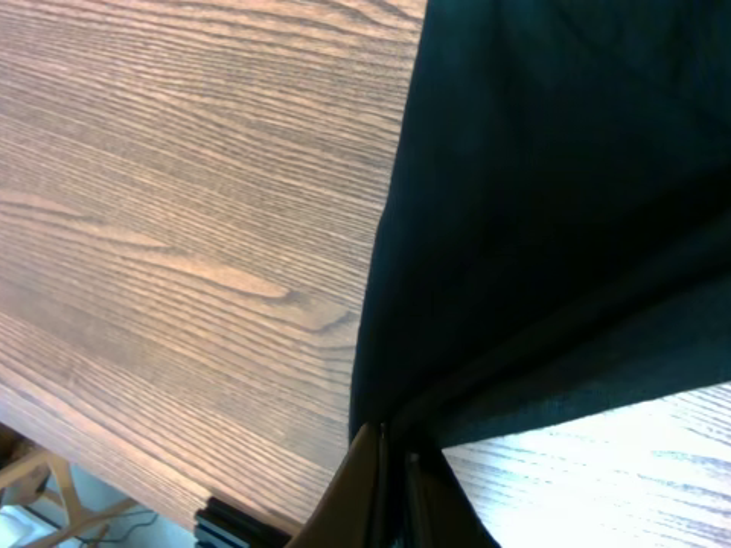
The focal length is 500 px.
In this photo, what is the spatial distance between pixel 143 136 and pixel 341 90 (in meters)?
0.14

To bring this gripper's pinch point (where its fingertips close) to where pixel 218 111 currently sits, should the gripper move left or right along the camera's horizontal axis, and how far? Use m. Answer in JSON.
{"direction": "left", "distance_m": 0.084}

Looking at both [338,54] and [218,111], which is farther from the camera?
[218,111]

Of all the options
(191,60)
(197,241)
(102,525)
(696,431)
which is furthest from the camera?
(102,525)

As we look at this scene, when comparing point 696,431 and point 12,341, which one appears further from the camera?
point 12,341

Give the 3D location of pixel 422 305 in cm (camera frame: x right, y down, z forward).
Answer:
(2.8, 1.5, 23.7)

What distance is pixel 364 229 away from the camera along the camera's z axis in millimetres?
255

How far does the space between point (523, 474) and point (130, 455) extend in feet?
1.10

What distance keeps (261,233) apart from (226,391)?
12.6 cm

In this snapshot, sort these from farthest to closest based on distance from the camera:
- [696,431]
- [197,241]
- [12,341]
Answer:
[12,341]
[197,241]
[696,431]

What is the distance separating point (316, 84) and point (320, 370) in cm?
16.2

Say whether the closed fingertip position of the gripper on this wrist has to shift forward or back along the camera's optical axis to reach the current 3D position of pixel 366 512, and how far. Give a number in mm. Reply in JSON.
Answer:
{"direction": "back", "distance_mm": 33}

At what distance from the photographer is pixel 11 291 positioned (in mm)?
427

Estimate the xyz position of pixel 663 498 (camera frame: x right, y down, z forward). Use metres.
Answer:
(0.145, 0.109, 0.229)

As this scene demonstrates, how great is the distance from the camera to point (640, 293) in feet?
0.64

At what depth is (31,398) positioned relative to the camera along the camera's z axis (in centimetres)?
47.3

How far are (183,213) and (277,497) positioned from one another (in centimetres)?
21.0

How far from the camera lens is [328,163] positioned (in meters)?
0.25

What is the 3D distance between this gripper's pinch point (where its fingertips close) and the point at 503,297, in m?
0.14

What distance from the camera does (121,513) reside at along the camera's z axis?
5.559 ft

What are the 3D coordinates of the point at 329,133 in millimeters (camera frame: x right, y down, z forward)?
(-17, -69, 246)

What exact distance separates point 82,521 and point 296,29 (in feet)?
6.36

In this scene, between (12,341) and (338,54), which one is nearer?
(338,54)

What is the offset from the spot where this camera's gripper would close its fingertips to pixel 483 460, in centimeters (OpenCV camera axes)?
(6.0, 7.0, 17.4)

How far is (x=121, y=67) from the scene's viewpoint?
0.961ft

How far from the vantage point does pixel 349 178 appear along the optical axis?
249mm

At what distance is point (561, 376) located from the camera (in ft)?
0.70
